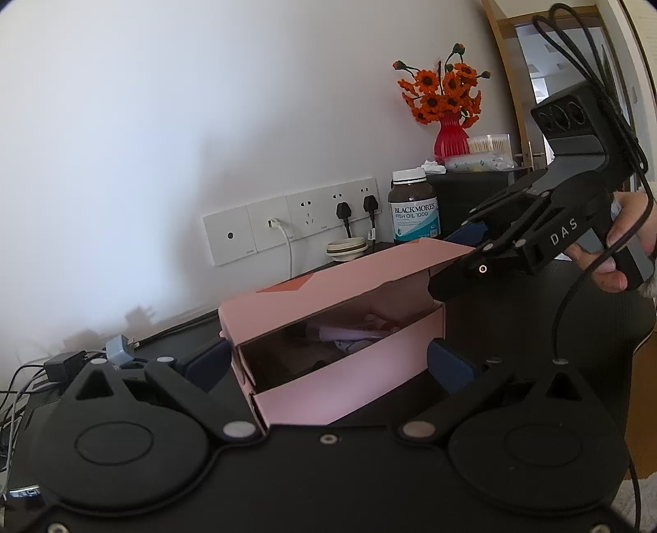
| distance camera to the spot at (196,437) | 5.3 cm. |
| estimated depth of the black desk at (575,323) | 25.6 cm. |
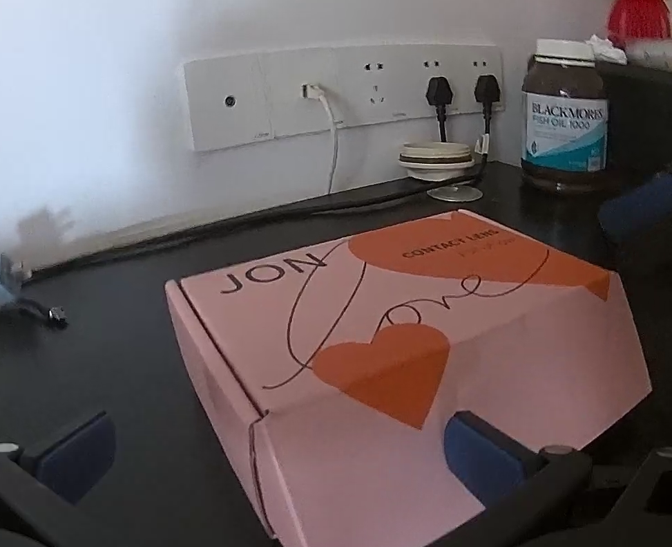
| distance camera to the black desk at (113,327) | 31.5 cm. |
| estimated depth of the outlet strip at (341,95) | 53.8 cm. |
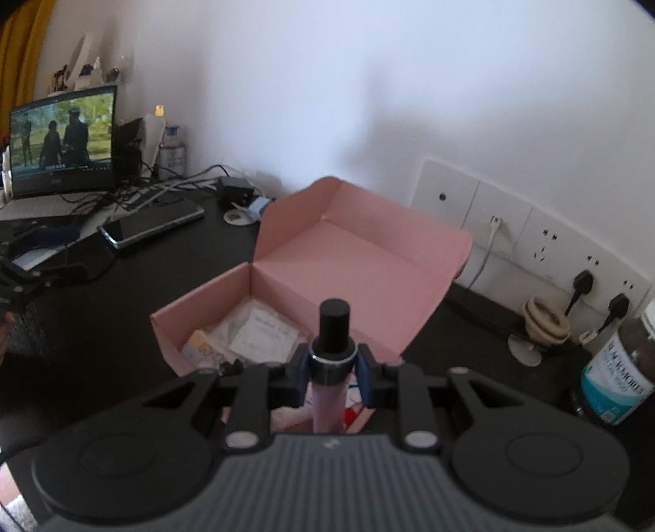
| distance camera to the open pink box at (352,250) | 32.0 cm. |
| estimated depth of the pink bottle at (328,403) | 12.9 cm. |
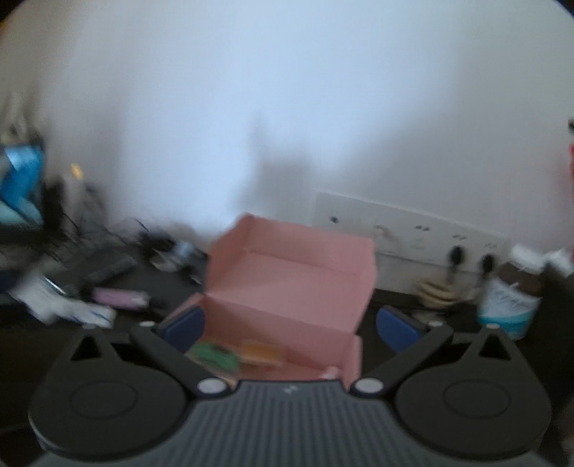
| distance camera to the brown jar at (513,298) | 28.4 cm. |
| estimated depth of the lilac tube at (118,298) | 30.6 cm. |
